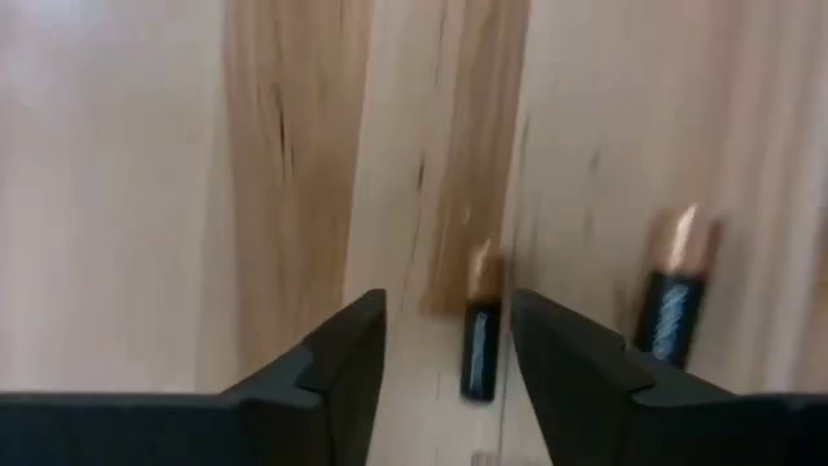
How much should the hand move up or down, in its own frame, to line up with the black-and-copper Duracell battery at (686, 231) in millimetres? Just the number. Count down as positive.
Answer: -16
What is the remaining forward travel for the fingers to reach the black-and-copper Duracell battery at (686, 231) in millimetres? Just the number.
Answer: 18
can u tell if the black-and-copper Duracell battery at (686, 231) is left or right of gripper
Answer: right
